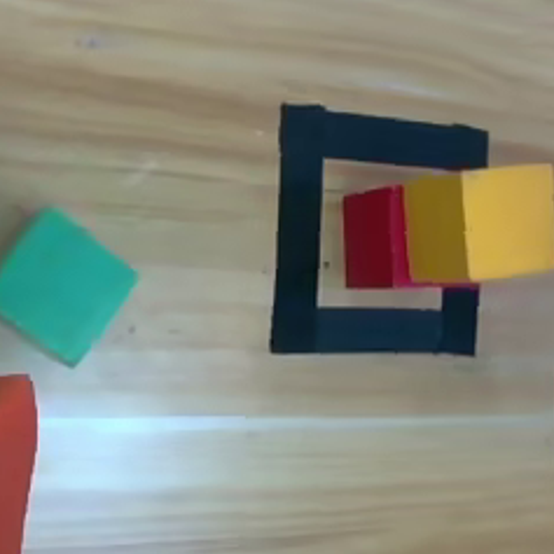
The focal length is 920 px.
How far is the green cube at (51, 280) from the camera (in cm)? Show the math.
Physical span ≈ 4.1 cm
Edges: (10, 250), (108, 322)
Span in pixels = √((108 − 10)² + (322 − 250)²) = 122 px
Distance from the camera = focal length × physical span / span in pixels = 920 × 4.1 / 122 = 30.9 cm
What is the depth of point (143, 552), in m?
0.371
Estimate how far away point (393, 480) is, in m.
0.411
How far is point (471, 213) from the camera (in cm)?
32.2
